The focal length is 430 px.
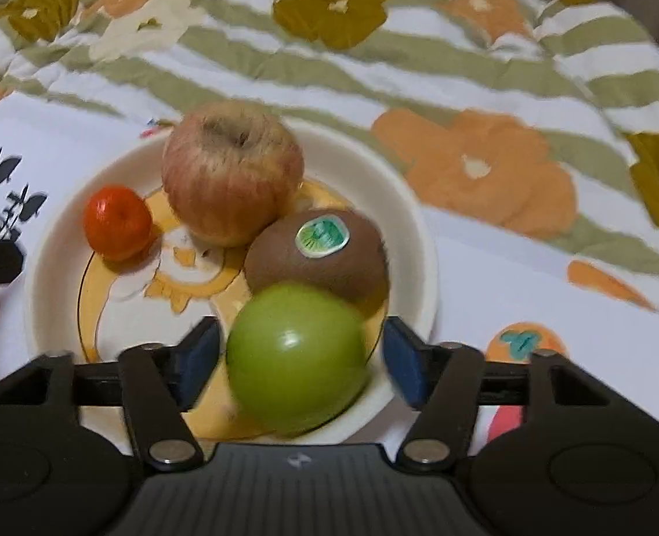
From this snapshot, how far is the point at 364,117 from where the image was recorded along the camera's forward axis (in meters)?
0.560

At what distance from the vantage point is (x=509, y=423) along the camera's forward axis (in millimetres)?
172

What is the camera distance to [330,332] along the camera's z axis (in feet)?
0.468

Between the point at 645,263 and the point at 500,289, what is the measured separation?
13.98 inches

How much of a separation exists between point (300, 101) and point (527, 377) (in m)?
0.573

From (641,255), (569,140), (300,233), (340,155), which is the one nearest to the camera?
(300,233)

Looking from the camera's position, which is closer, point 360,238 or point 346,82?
point 360,238

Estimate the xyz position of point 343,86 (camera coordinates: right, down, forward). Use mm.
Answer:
(23, -270, 609)

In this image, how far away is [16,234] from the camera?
0.768ft

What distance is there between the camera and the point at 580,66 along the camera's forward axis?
67.5cm

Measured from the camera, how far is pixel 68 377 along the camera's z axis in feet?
0.250

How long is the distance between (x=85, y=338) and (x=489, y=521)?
0.661 feet

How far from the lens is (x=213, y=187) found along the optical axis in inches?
7.03

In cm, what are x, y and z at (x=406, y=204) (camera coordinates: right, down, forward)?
(3.8, -3.0, 20.6)

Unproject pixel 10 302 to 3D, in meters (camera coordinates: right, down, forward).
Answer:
(-0.189, 0.026, 0.206)

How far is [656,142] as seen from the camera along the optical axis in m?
0.550

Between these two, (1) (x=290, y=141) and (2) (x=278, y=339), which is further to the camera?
(1) (x=290, y=141)

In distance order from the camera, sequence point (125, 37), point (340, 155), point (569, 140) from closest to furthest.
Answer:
1. point (340, 155)
2. point (569, 140)
3. point (125, 37)

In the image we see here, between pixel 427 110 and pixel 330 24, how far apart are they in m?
0.287

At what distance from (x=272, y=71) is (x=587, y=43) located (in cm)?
62.9

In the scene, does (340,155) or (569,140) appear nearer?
(340,155)

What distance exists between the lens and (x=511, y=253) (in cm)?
24.8

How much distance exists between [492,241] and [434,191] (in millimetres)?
249
